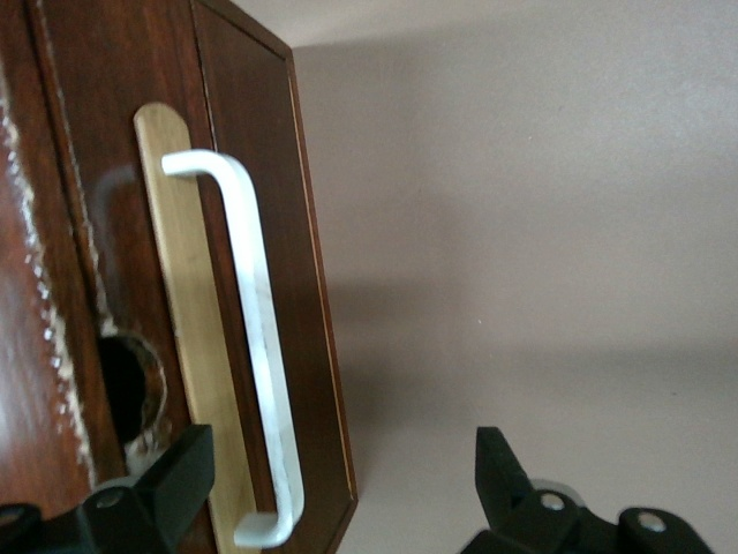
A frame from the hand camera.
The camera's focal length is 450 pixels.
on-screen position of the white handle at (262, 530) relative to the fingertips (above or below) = below
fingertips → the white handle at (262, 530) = 5 cm
